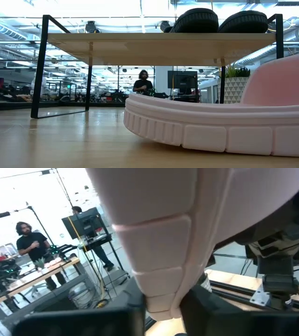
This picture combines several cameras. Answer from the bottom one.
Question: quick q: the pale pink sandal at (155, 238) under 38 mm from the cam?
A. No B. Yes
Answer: A. No

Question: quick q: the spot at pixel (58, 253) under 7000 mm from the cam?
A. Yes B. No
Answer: A. Yes

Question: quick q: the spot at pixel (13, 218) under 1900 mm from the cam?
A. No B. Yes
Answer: A. No

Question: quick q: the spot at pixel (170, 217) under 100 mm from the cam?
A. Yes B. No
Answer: A. Yes

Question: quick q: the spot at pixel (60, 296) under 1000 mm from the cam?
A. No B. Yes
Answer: A. No

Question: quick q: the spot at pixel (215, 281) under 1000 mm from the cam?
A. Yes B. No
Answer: A. Yes

